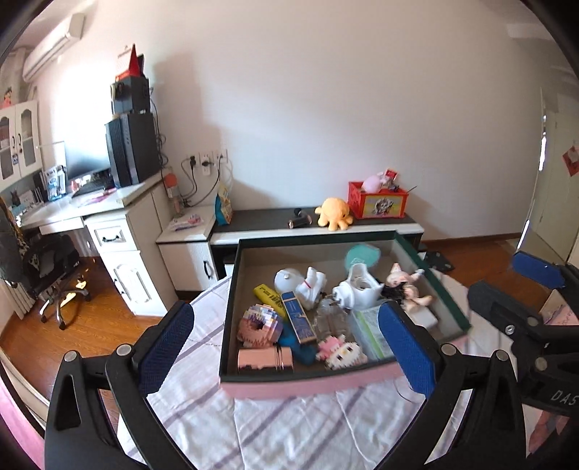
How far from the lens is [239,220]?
1.256 meters

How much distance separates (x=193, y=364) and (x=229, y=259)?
3.075 feet

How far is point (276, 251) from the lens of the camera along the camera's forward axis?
1.225ft

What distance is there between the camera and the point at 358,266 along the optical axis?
29.3 cm

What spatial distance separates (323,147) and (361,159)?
257 millimetres

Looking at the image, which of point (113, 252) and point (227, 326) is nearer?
point (227, 326)

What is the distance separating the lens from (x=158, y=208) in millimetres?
1064

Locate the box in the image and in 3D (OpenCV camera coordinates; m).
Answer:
[362, 381], at (0.081, 0.149, 0.185)

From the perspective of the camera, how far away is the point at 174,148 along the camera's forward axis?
3.800 ft

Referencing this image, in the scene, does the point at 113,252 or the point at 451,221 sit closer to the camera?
the point at 113,252

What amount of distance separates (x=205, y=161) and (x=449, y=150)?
1.734 meters

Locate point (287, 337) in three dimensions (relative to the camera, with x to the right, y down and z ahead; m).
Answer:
(0.004, 0.114, 0.237)

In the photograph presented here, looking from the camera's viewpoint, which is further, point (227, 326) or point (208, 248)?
point (208, 248)

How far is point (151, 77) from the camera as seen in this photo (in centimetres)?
91.1

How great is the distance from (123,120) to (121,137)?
8.3 cm

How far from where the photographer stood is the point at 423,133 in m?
1.197

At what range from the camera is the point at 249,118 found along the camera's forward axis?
112.5 centimetres

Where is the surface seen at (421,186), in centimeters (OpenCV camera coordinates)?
(101.2, -38.3, 138.6)
